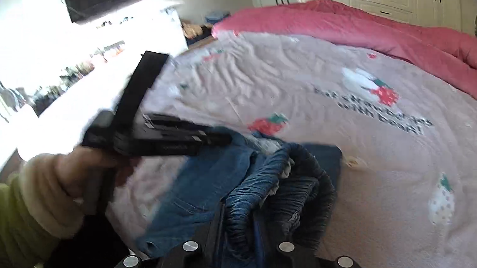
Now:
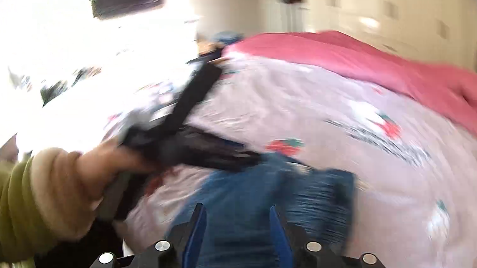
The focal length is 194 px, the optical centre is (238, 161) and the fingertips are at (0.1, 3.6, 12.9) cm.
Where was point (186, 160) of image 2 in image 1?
[143, 151]
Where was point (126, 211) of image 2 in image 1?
[105, 205]
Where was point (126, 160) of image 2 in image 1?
[91, 158]
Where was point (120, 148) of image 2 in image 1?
[84, 147]
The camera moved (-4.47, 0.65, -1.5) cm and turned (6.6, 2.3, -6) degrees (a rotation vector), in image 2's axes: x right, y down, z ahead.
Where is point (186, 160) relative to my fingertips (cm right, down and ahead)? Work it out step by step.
Same point in image 1: (143, 151)
Lens distortion: too large to triangulate
Depth by eye ≈ 17.8 cm
Right of the camera = (x - centre x) * depth / focal length = (186 - 238) * 17.8 / 194 = -4.8 cm
Down from the camera = (y - centre y) * depth / focal length = (160 - 161) * 17.8 / 194 = -0.1 cm
From the fingertips = (right, down, depth) - fingertips = (-4.8, -0.1, 17.8) - (0.1, 3.6, 12.9) = (-4.9, -3.7, 4.9) cm
Between the fingers? no
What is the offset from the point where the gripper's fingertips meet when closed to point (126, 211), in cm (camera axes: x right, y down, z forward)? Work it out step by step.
Same point in image 1: (105, 205)
Lens distortion: too large to triangulate
Depth by eye ≈ 20.1 cm
Right of the camera ≈ -13.4 cm
Down from the camera ≈ 6.0 cm
From the fingertips = (right, down, depth) - fingertips = (-13.4, 6.0, 20.1) - (0.1, 3.6, 12.9) = (-13.5, 2.4, 7.2) cm
Between the fingers? no
